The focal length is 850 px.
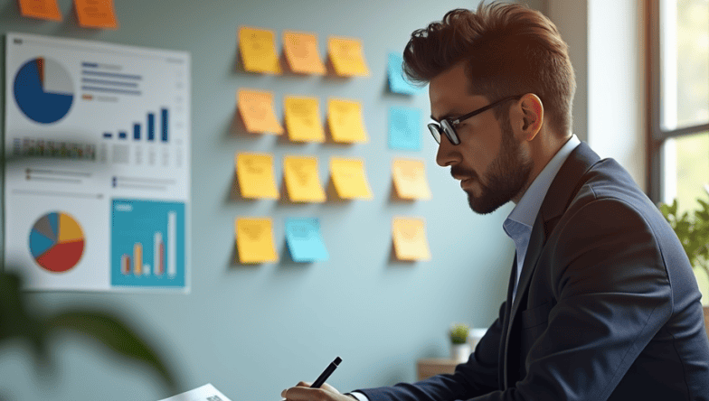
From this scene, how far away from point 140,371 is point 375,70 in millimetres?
2412

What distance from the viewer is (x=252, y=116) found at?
8.43 feet

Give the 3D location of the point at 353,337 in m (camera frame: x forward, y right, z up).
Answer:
(2.67, 0.00, -0.43)

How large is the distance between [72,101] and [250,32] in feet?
1.88

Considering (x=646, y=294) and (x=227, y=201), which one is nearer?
(x=646, y=294)

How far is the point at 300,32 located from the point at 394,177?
55cm

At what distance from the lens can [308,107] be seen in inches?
105

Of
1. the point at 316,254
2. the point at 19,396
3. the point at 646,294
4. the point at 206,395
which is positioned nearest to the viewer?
the point at 646,294

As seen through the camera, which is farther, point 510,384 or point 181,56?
point 181,56

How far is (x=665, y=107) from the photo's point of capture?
2.98 meters

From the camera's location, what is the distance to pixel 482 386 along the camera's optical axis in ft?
4.80

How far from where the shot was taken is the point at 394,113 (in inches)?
110

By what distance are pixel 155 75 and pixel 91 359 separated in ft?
2.70

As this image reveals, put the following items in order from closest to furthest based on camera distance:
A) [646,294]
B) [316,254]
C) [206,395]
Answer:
[646,294] < [206,395] < [316,254]

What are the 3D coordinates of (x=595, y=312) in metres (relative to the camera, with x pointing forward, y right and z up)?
(1.01, 0.29, -0.13)

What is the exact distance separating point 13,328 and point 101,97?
2.08 metres

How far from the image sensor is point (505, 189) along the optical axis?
1.44 m

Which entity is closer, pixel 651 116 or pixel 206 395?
pixel 206 395

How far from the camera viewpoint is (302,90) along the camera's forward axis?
2669 mm

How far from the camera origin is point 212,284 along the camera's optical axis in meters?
2.50

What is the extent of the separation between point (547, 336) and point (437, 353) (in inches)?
71.0

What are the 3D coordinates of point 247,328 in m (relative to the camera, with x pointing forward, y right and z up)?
(2.53, -0.32, -0.38)

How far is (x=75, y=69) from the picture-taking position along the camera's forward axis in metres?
2.38
